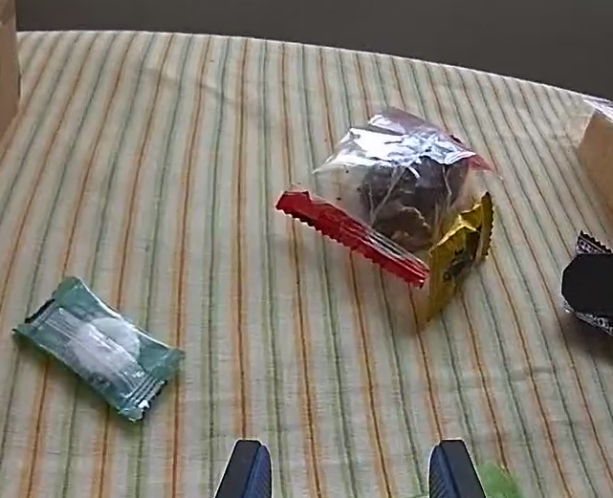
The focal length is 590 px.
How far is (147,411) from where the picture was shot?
14.7 centimetres

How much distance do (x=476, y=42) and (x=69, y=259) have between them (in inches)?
27.64

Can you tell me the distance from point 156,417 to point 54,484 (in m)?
0.03

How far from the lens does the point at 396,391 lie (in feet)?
0.54

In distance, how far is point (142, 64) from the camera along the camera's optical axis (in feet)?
0.82

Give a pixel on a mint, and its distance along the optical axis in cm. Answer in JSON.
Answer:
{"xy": [99, 348], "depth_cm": 15.1}

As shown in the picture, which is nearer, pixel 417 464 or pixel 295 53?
pixel 417 464

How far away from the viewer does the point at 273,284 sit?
18.4 centimetres

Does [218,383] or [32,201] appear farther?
[32,201]

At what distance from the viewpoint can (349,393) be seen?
16.2 cm

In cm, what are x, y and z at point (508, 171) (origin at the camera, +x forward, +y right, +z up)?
(25.2, 8.9, 3.6)

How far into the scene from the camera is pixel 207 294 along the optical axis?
0.577ft

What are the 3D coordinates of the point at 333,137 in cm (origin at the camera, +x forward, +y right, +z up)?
(24.1, 1.1, 4.6)

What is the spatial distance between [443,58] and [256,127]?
1.968ft

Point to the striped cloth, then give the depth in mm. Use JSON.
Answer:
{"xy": [190, 128], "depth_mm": 227}

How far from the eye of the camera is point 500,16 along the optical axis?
712 mm

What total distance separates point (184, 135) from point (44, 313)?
95 millimetres

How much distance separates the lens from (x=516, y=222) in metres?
0.23

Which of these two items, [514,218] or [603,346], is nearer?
[603,346]
